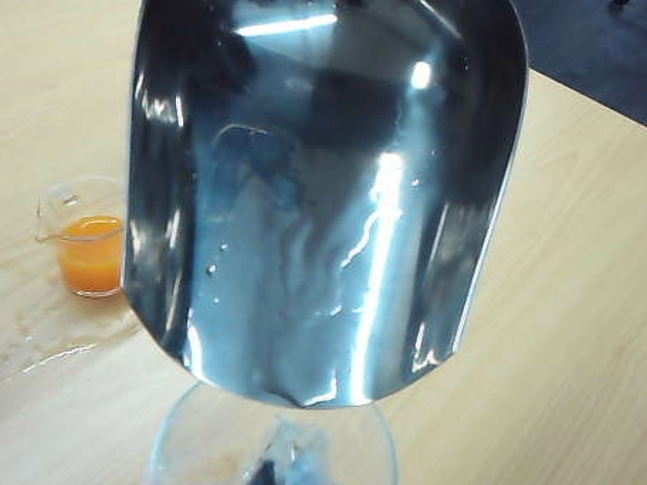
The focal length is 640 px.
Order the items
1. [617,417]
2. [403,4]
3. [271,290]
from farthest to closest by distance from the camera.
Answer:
1. [617,417]
2. [403,4]
3. [271,290]

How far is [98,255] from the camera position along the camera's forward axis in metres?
0.424

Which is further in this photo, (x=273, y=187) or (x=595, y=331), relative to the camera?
(x=595, y=331)

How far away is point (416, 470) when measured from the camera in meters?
0.385

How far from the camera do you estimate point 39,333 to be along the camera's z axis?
1.377 ft

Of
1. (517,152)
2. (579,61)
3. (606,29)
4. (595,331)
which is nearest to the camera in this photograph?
(595,331)

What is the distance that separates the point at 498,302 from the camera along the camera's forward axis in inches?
19.11

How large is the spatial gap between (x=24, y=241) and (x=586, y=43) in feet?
8.265

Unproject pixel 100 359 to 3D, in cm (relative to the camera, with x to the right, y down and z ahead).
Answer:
(-14.0, 7.4, 41.3)

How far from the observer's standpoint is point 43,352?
41.1 cm

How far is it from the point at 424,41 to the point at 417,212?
2.33 inches

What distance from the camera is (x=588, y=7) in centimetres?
274.4

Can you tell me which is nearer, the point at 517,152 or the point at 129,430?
the point at 129,430

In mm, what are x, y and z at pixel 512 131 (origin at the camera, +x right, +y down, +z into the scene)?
(64, -38, 214)

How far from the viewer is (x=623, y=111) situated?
2181 mm

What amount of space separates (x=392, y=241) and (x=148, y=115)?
83 millimetres

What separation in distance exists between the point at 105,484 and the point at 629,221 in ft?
1.540

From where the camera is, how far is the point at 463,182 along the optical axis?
210 mm

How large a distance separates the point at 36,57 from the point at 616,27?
8.538 ft

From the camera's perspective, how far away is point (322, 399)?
0.184 meters

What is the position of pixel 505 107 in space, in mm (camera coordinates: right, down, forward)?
(61, -45, 214)

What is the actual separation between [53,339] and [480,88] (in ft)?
1.064

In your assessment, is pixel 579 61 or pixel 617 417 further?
pixel 579 61
